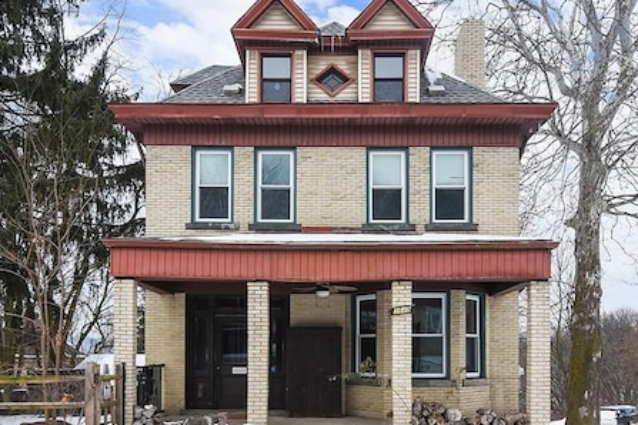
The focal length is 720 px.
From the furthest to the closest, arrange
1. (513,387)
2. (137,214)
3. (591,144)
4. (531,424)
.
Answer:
(137,214) → (591,144) → (513,387) → (531,424)

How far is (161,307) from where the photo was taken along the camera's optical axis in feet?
56.8

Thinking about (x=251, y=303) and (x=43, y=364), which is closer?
(x=251, y=303)

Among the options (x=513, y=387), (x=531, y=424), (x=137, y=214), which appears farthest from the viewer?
(x=137, y=214)

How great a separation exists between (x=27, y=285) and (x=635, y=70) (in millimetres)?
17971

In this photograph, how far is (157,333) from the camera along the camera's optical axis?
17172 millimetres

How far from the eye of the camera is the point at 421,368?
16.0 metres

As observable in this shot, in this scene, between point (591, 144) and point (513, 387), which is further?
point (591, 144)

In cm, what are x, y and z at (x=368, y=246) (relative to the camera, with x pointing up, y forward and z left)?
(-65, 1391, -97)

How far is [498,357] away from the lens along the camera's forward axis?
663 inches

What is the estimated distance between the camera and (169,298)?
17331mm

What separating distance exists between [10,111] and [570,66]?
53.1 feet

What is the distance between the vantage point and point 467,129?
16.9 m

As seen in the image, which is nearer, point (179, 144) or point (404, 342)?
point (404, 342)

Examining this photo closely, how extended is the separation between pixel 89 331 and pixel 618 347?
30.0 m

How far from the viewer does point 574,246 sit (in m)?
20.1

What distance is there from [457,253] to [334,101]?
5.19 meters

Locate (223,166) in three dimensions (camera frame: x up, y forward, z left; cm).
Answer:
(109, 1704, 226)

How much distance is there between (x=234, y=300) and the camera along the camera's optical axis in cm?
1769

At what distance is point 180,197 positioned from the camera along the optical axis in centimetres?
1688

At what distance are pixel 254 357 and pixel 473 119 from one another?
742 centimetres

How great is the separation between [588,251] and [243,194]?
377 inches

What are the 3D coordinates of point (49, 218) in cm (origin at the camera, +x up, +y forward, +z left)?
(-18, 1977, 738)
